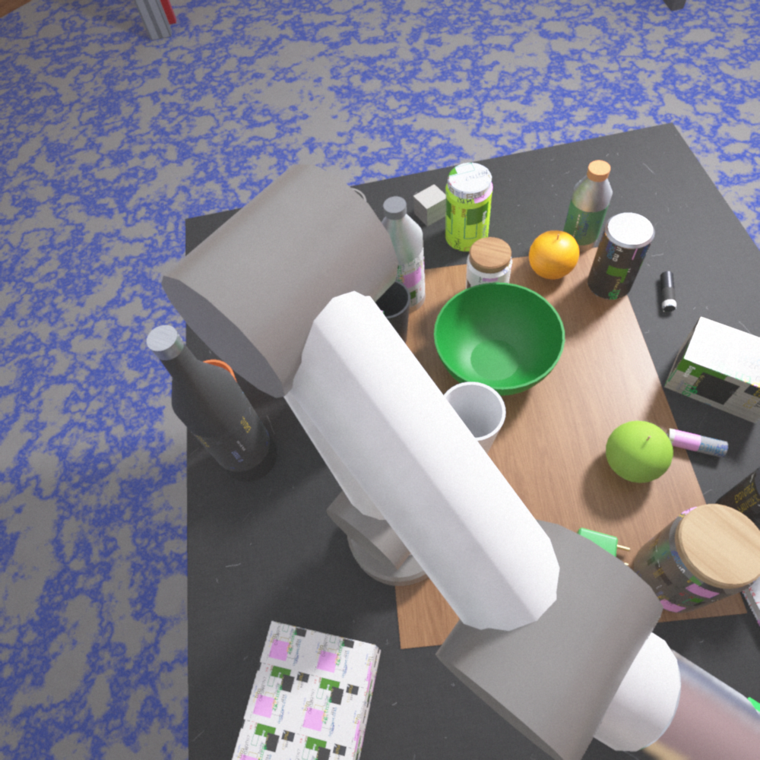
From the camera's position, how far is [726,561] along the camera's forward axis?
0.55 m

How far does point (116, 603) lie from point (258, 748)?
3.405 feet

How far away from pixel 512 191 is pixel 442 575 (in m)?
0.84

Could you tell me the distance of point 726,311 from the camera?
0.87 m

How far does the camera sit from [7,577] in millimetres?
1520

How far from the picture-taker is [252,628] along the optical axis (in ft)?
2.32

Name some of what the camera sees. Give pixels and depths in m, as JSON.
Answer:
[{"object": "block", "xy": [429, 205], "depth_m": 0.976}, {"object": "jar", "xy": [701, 558], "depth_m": 0.557}]

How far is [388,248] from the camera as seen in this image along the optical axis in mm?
350

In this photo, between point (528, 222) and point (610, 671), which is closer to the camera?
point (610, 671)

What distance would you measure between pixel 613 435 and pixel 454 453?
0.47 metres

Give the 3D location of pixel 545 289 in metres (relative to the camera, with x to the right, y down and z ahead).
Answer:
(0.260, -0.143, 0.917)

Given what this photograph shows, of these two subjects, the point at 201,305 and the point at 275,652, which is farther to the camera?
the point at 275,652

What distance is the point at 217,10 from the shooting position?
2818 mm

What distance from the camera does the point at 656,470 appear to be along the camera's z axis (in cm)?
70.2

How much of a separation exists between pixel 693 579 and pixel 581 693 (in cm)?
31.4

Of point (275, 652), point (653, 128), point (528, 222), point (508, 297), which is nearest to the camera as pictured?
point (275, 652)

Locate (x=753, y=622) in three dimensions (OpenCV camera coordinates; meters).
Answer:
(0.424, 0.276, 0.661)

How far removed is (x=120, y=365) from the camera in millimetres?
1822
